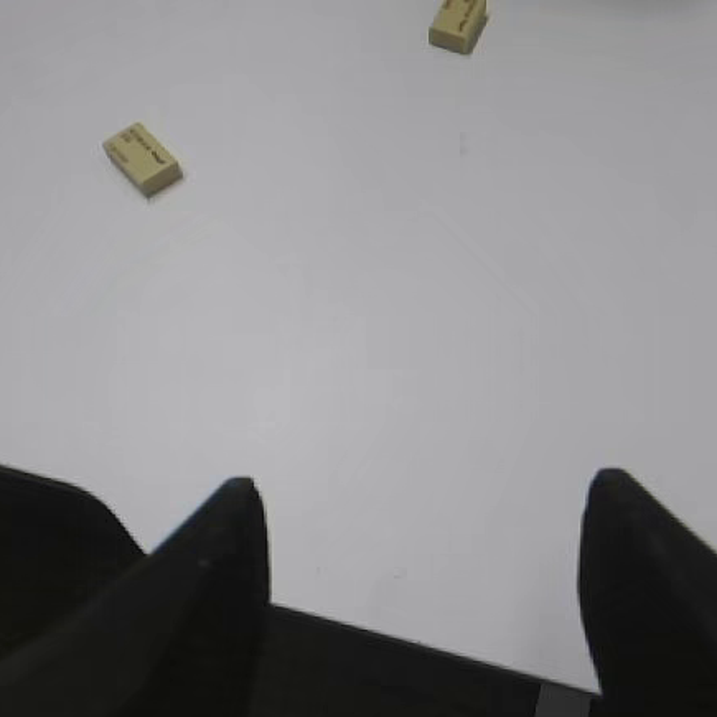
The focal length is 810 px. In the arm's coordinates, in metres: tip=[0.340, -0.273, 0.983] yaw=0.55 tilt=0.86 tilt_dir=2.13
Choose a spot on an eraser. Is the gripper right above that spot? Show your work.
Eraser: at (149, 165)
Where the gripper would land: (427, 663)
Gap right in the image ≈ -0.126 m
Gap up in the image ≈ 0.218 m
Image right, in the arm's axes = (cos(yaw), sin(yaw)) = (cos(0.55), sin(0.55)) = (0.853, 0.523)
Image up, in the arm's axes = (-sin(yaw), cos(yaw)) = (-0.523, 0.853)
Move = gap right * image right + gap up * image up = -0.126 * (0.853, 0.523) + 0.218 * (-0.523, 0.853) = (-0.221, 0.120) m
New position = tip + move = (0.340, -0.273) + (-0.221, 0.120) = (0.119, -0.153) m
Length of the move = sqrt((-0.221)^2 + 0.120^2) = 0.251 m
Lined up (within 0.02 m)? 0.251 >= 0.02, so no
